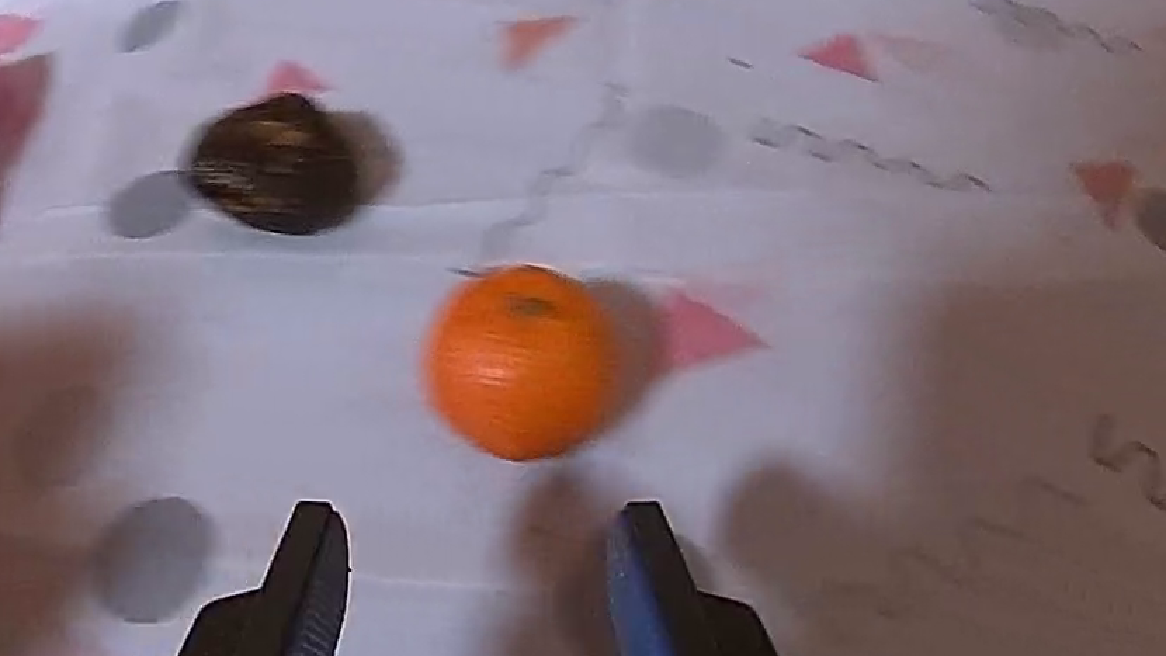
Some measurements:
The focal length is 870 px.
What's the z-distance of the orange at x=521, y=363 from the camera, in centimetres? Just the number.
16.1

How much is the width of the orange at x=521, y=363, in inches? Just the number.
1.5

